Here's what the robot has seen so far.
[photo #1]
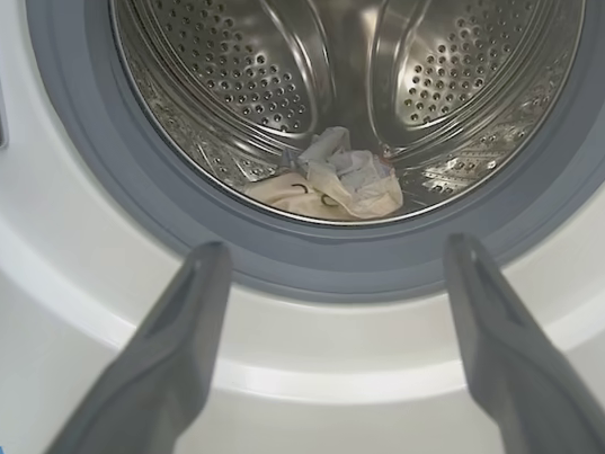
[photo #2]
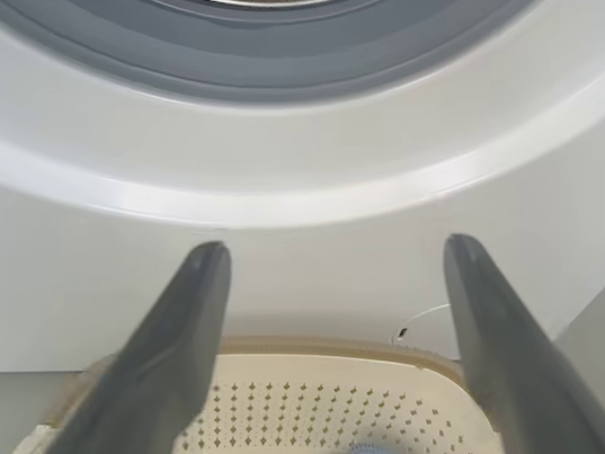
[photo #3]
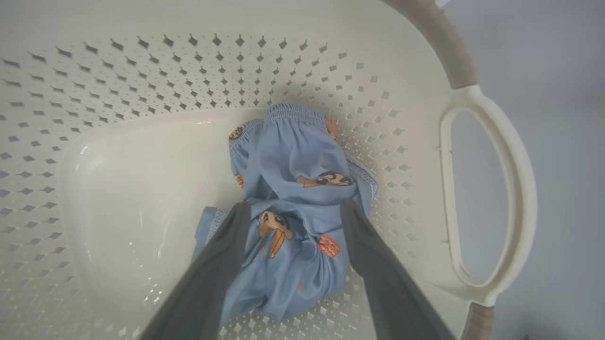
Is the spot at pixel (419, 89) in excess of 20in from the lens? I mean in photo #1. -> yes
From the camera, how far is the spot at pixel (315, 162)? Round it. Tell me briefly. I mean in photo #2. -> About 12in.
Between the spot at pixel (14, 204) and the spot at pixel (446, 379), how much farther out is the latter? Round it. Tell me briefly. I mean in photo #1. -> I'd say 2in.
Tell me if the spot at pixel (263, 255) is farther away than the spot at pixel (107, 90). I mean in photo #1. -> yes
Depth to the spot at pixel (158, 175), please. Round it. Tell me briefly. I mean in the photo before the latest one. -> 13in.
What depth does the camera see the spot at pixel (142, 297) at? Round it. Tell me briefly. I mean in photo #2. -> Maybe 15in.
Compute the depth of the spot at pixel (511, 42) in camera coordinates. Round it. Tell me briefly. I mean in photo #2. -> Estimated at 10in.
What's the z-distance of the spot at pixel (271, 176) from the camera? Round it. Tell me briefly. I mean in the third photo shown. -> It's about 5in away.
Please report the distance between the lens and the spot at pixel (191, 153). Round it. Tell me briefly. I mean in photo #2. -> Approximately 12in.
